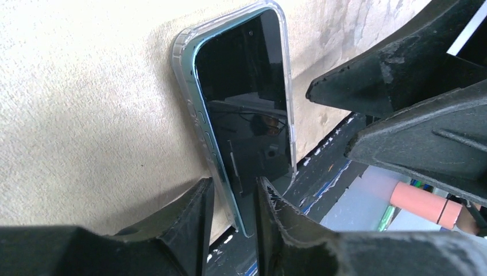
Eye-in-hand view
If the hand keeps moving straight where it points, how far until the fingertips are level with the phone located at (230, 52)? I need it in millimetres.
Roughly 29 mm.
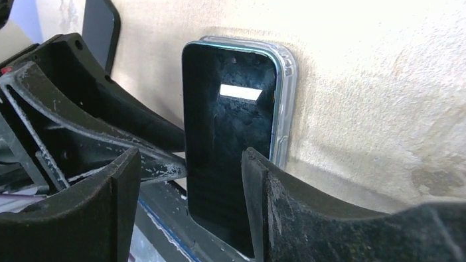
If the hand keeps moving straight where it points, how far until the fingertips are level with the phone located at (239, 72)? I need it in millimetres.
Roughly 40 mm.
